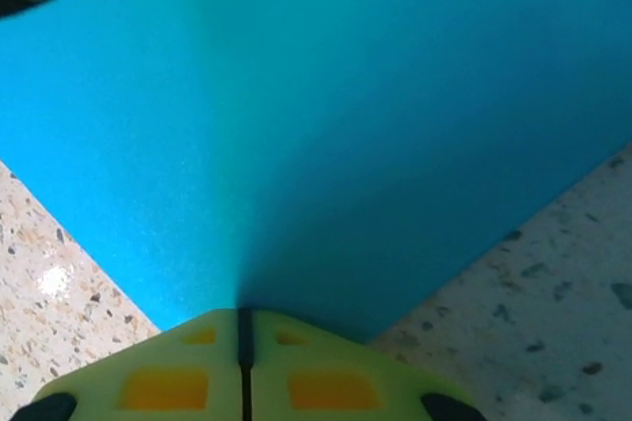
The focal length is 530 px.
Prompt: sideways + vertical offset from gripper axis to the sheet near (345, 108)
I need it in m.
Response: right by 0.01, then up by 0.04

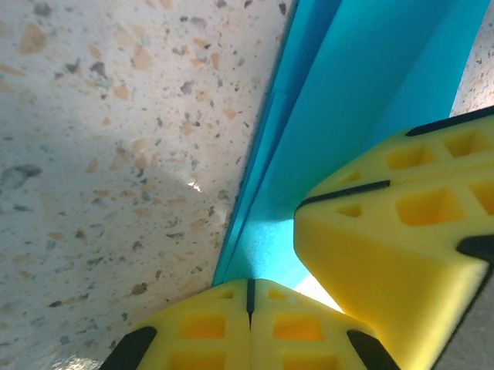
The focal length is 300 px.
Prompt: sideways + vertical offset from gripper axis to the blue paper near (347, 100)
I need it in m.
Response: right by 0.03, then up by 0.06

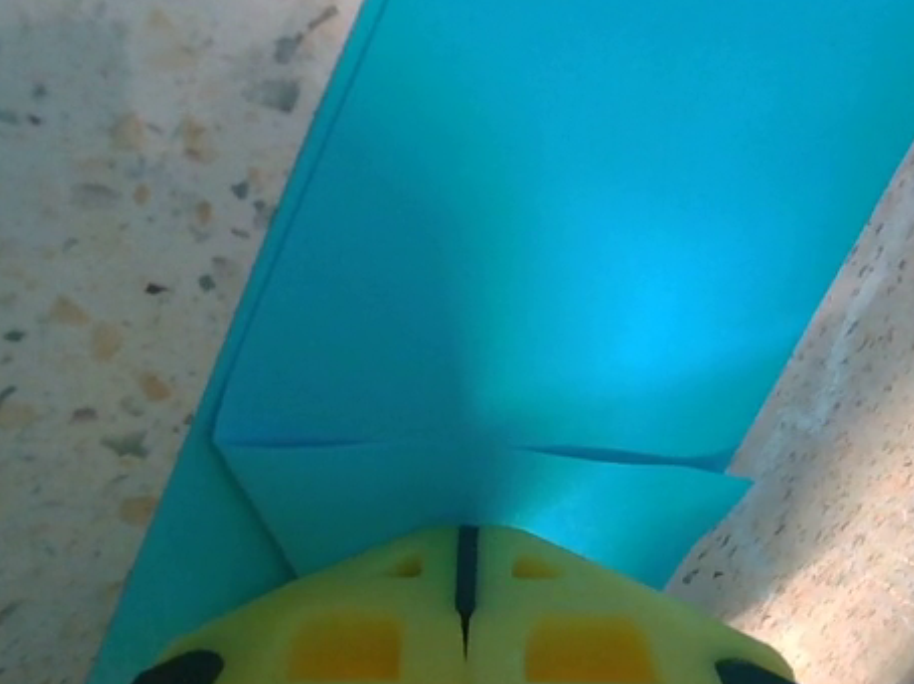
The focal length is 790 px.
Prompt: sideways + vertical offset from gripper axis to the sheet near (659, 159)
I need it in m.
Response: right by 0.02, then up by 0.05

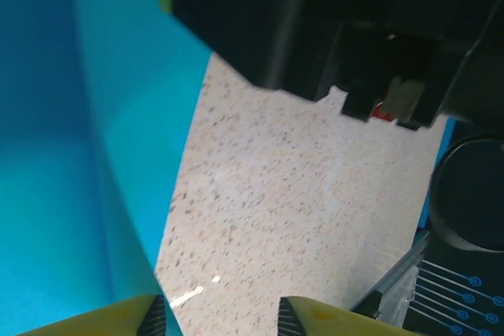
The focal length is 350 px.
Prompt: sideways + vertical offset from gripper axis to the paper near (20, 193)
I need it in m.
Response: left by 0.07, then up by 0.01

